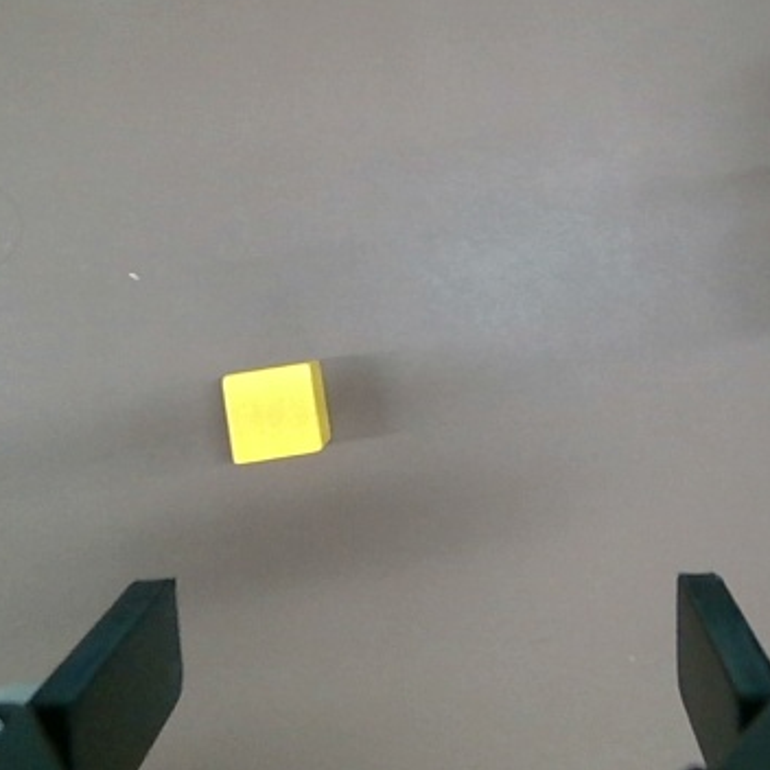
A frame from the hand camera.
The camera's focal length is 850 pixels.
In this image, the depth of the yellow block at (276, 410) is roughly 0.468 meters.
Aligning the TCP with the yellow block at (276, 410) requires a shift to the left.
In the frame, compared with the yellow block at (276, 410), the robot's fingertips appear lower.
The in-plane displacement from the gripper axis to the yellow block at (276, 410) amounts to 0.101 meters to the left and 0.045 meters down.
